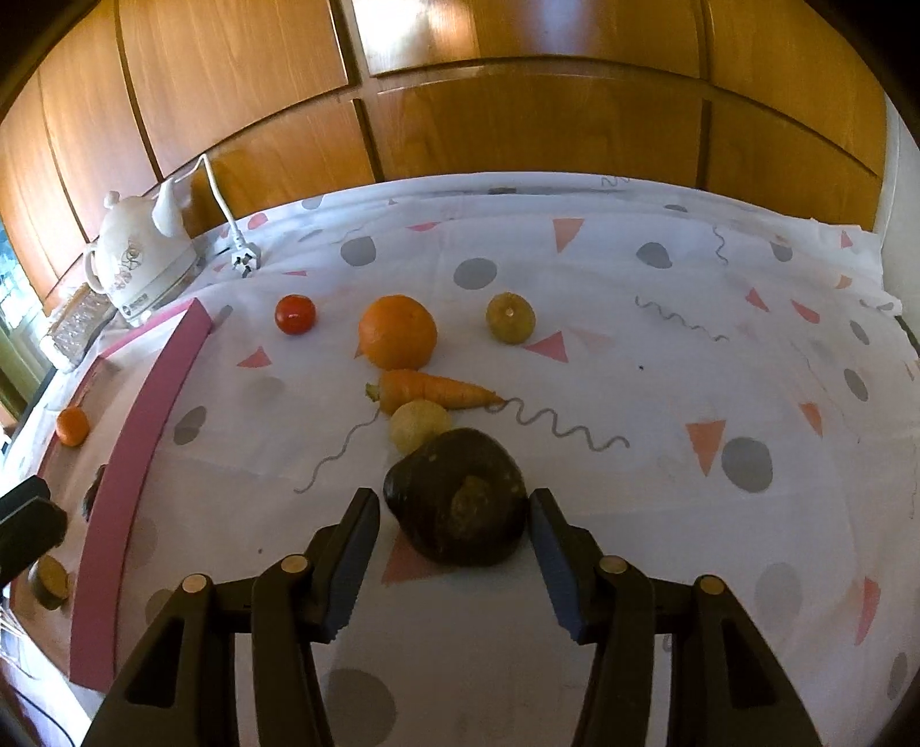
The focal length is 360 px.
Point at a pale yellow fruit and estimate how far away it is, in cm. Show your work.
Location: (416, 426)
Edge pixels: (390, 439), (442, 406)
Size in the image = √((442 - 390)² + (439 - 406)²) = 62 px
Physical size ≈ 2.5 cm
Distance = focal length × physical size / size in the image = 360 × 2.5 / 62 = 14.5 cm
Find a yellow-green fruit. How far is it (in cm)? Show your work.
Location: (509, 317)
Edge pixels: (486, 311), (535, 326)
Size in the image = √((535 - 486)² + (326 - 311)²) = 51 px
Physical size ≈ 2.7 cm
Distance = focal length × physical size / size in the image = 360 × 2.7 / 51 = 19.1 cm
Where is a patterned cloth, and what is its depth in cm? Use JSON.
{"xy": [690, 355], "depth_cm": 16.3}
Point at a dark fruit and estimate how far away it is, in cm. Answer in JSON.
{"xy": [460, 511], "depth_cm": 10.4}
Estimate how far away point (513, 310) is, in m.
0.18
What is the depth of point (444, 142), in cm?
31.3
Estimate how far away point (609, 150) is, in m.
0.28
